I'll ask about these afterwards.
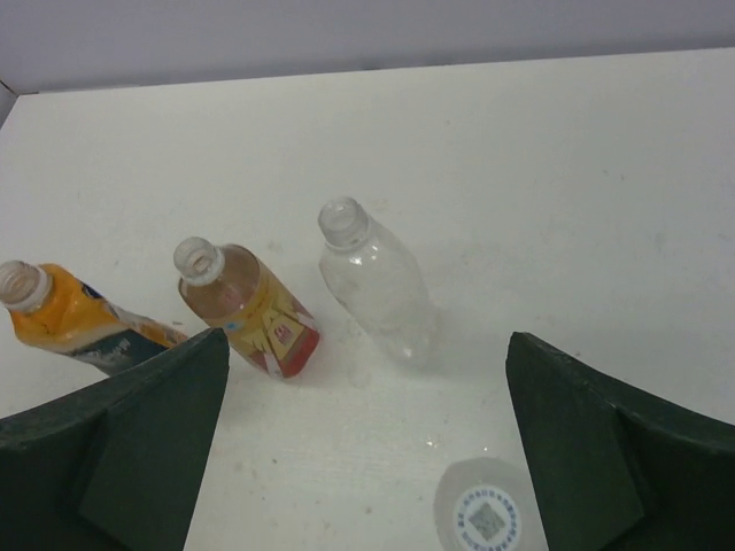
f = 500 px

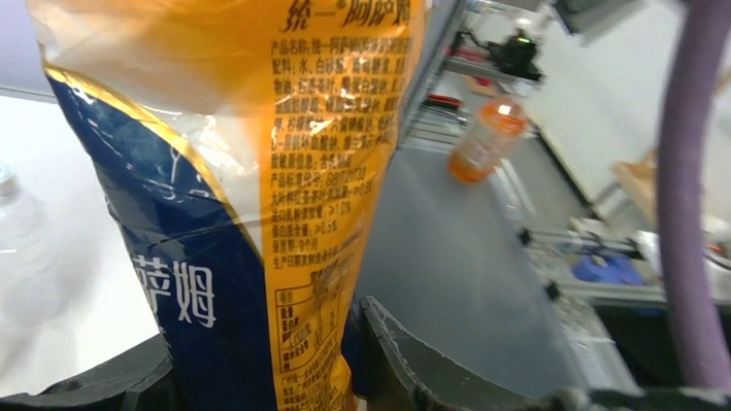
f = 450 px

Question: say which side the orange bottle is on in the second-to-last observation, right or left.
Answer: left

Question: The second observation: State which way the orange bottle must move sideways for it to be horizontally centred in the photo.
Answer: left

